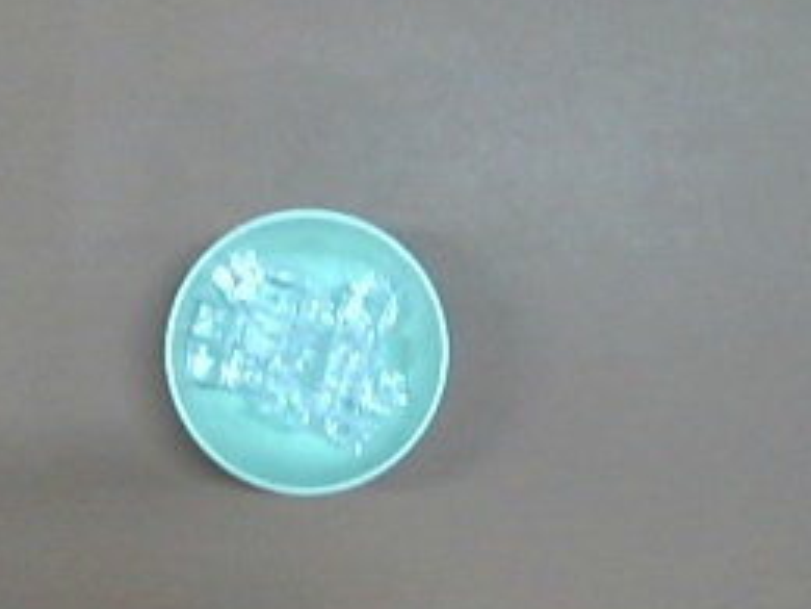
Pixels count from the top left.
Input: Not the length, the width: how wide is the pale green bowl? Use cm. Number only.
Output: 13.5
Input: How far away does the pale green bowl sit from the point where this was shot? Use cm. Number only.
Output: 59.4
